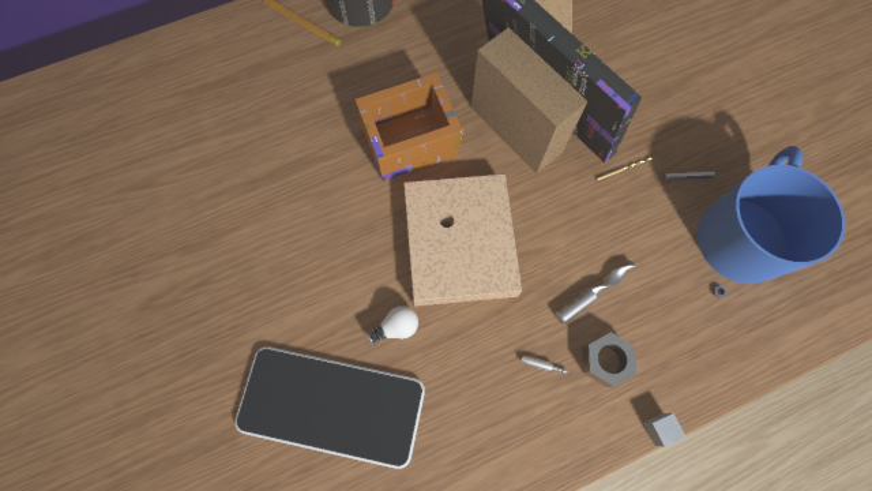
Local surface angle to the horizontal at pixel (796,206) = 89 degrees
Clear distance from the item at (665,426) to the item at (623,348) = 3.8 centimetres
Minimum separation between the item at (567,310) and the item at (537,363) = 3.5 centimetres
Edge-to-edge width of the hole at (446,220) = 1.3 centimetres
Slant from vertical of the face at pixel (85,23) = 0 degrees
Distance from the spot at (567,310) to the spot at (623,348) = 5.5 centimetres
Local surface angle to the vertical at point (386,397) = 90 degrees
